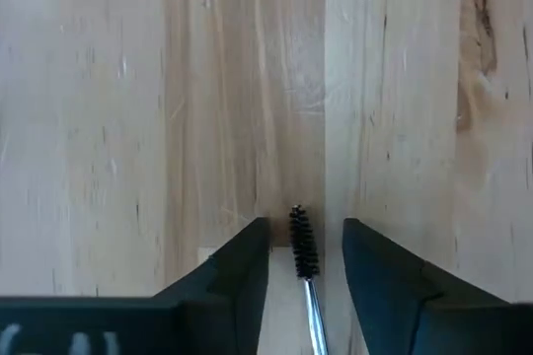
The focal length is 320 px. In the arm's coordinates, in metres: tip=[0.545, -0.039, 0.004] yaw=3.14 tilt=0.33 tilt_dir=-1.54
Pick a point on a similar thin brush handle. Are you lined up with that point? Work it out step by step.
Similar thin brush handle: at (316, 325)
Spot straight below the gripper: (312, 236)
Gap right in the image ≈ 0.000 m
Gap up in the image ≈ -0.024 m
Image right, in the arm's axes = (cos(yaw), sin(yaw)) = (cos(3.14), sin(3.14)) = (-1.000, 0.002)
Image up, in the arm's axes = (-sin(yaw), cos(yaw)) = (-0.002, -1.000)
Move = gap right × image right + gap up × image up = 0.000 × (-1.000, 0.002) + (-0.024) × (-0.002, -1.000) = (0.000, 0.024) m
Goal = tip + move = (0.545, -0.039) + (0.000, 0.024) = (0.545, -0.015) m
Distance to move = √(0.000² + 0.024²) = 0.024 m
Lined up (within 0.02 m)? 0.024 ≥ 0.02, so no
